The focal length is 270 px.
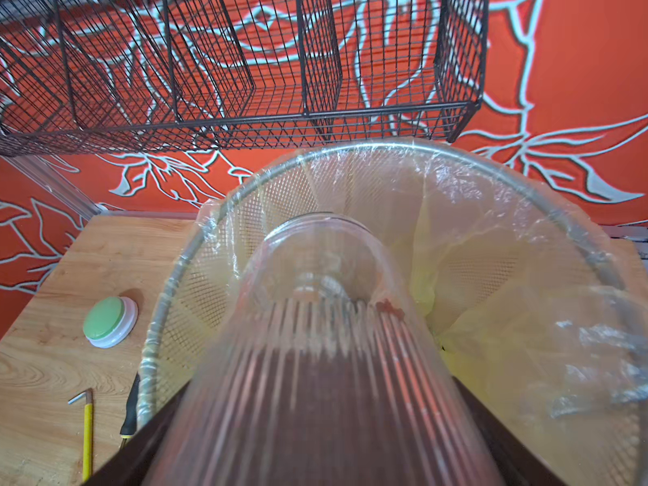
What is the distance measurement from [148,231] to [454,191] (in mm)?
665

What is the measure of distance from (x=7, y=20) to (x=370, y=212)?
19.87 inches

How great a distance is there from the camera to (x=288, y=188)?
24.1 centimetres

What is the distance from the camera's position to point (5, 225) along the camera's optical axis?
58.1 cm

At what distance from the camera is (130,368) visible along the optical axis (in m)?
0.463

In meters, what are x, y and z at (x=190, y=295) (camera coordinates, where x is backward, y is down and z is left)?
(-0.193, 0.035, 0.095)

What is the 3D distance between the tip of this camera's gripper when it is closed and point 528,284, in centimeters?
14.5

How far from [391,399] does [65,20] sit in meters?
0.529

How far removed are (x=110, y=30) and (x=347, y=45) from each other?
12.16 inches

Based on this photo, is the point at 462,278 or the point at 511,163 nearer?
the point at 462,278

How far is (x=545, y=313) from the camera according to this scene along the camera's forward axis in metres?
0.140

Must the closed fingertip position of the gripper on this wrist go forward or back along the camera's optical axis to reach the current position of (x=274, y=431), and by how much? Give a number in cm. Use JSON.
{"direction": "back", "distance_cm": 4.0}

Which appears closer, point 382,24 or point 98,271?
point 382,24

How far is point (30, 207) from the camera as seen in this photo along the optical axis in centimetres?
61.7

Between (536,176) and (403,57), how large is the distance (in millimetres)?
271

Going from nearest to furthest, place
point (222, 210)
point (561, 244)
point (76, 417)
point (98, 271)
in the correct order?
1. point (561, 244)
2. point (222, 210)
3. point (76, 417)
4. point (98, 271)

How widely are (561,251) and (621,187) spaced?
400 millimetres

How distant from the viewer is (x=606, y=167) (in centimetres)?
37.7

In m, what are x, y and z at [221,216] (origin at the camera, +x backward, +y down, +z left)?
(-0.211, -0.020, 0.080)

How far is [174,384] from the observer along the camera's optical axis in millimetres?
164

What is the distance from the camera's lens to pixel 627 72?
287 mm

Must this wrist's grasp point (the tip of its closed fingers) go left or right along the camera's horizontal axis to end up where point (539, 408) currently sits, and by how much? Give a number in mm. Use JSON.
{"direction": "right", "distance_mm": 94}

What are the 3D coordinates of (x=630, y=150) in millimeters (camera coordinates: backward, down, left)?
(-352, -113, -399)

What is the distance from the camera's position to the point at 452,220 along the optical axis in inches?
8.40

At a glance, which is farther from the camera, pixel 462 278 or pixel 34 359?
pixel 34 359

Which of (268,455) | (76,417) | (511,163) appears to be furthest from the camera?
(76,417)

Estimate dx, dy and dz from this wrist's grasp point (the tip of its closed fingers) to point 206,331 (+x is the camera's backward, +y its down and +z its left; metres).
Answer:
(-0.106, 0.012, 0.088)
